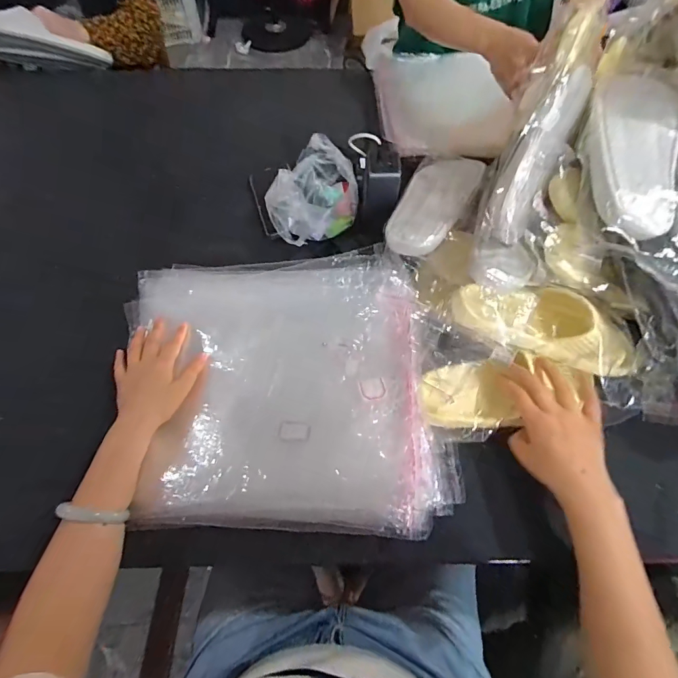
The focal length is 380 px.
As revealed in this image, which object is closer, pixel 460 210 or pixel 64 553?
pixel 64 553

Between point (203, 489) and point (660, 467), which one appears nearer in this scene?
point (203, 489)

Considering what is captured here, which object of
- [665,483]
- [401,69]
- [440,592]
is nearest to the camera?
[665,483]

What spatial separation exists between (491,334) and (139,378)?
427 millimetres

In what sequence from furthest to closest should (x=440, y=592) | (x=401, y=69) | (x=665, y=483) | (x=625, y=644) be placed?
(x=401, y=69), (x=440, y=592), (x=665, y=483), (x=625, y=644)

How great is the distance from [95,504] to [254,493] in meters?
0.167

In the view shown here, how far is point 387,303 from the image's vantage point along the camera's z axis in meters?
0.519

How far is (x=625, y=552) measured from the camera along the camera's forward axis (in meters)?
0.360

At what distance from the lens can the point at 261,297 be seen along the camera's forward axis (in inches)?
21.12

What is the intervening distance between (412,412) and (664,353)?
10.64 inches

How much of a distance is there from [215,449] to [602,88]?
0.692 meters

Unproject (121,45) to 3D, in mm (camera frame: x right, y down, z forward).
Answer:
(-587, -791, 1028)

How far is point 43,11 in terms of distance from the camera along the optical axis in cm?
93.2

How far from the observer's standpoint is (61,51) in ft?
3.190

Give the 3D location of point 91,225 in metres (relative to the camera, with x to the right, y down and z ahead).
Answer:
(-0.751, -0.344, 1.158)

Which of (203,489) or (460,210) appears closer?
(203,489)

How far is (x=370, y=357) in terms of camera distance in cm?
50.3

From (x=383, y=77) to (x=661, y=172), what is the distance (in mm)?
579

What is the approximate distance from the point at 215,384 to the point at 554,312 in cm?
43.0

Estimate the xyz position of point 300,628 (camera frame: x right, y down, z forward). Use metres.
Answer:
(-0.052, 0.394, 0.520)

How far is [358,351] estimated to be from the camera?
50.6 centimetres

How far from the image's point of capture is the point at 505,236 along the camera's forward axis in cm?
45.3

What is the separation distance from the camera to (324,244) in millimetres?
629
